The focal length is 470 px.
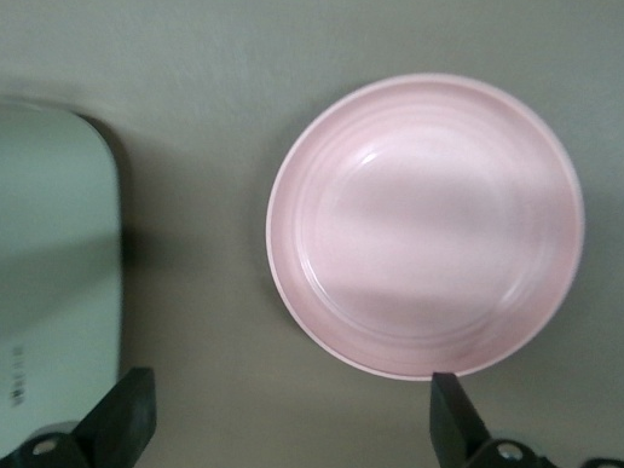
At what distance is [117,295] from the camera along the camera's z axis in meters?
0.325

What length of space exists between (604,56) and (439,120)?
0.110 metres

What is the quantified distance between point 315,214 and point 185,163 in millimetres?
96

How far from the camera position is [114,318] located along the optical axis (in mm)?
324

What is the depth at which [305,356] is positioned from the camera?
0.348 metres

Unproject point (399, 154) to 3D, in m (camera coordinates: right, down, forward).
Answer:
(0.058, -0.053, 0.308)

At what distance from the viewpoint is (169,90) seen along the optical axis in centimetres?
31.3

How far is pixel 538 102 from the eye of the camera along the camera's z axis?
11.64 inches

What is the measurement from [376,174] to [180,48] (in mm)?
154

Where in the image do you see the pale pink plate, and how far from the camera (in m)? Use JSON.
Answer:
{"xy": [426, 225], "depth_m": 0.317}

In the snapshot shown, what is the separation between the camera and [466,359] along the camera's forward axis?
0.331 meters

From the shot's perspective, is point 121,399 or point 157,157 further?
point 157,157

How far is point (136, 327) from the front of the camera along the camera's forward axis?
0.353m

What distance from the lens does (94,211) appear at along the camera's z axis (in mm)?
285

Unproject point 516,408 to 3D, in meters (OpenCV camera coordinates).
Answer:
(0.151, 0.128, 0.343)

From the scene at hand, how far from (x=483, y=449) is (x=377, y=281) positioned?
0.221 metres

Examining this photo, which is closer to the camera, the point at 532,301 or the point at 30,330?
the point at 30,330

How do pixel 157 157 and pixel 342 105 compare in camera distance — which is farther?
pixel 157 157
